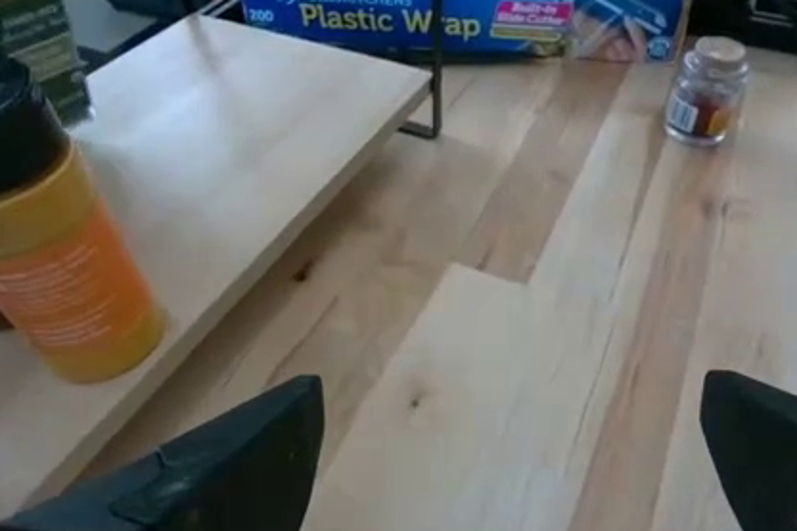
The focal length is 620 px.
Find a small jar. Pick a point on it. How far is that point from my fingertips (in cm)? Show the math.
Where the fingertips would meet: at (506, 402), depth ≈ 11.0 cm
Small jar: at (709, 81), depth ≈ 38.6 cm
Ahead = object depth - fingertip depth = 38.6 - 11.0 = 27.6 cm
Right of the fingertips ≈ 15.3 cm
Down from the fingertips ≈ -15.2 cm
Total distance = √(ahead² + right² + down²) = √(27.6² + 15.3² + (-15.2)²) = 35.0 cm
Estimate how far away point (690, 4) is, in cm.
50.0
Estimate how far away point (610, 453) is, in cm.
26.7
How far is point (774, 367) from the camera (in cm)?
29.7
